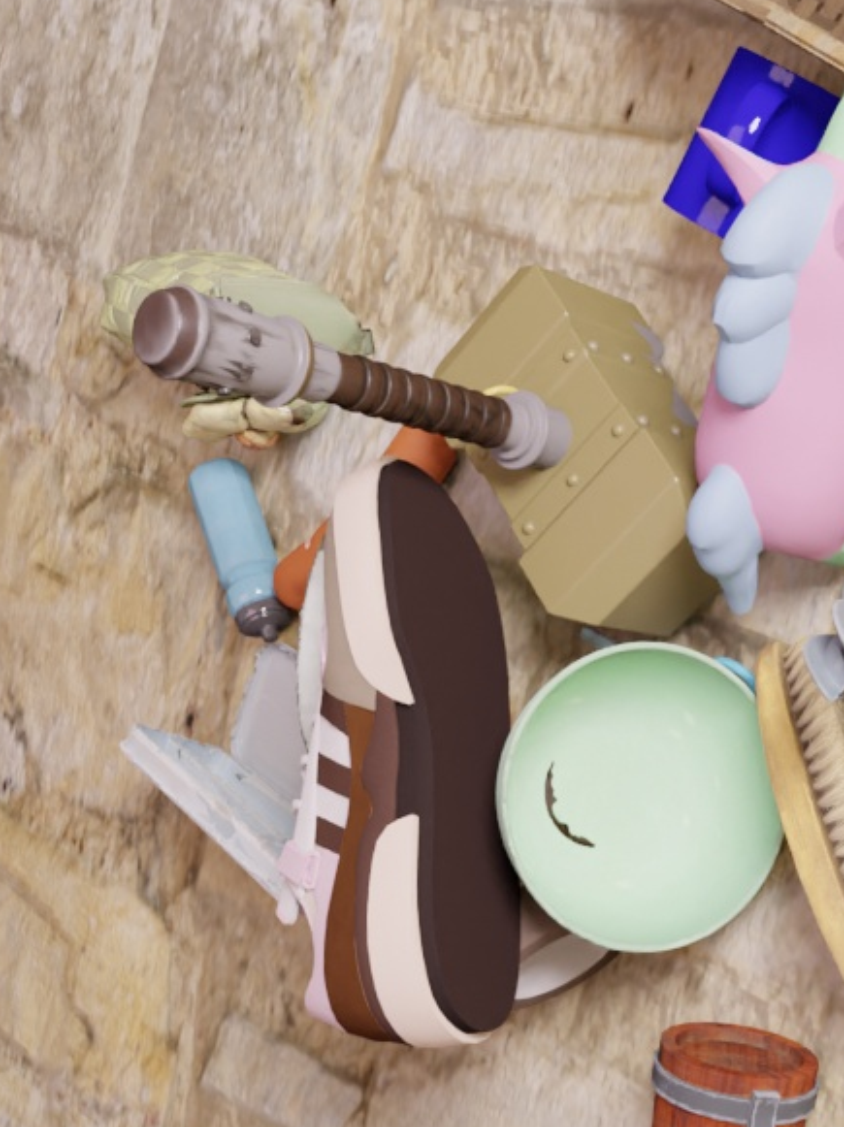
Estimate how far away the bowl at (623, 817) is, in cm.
89.1
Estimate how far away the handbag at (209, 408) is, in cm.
113.5
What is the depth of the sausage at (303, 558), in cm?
108.7
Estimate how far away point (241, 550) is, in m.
1.13
